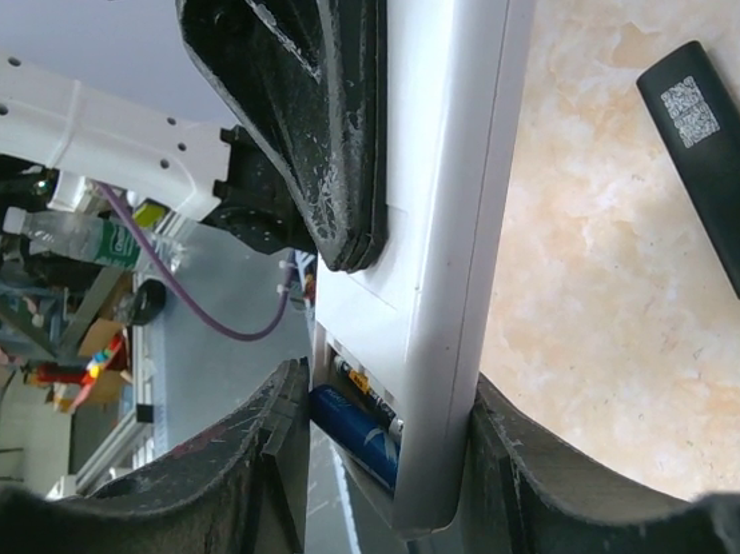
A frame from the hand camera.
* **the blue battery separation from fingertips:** 1.0 inches.
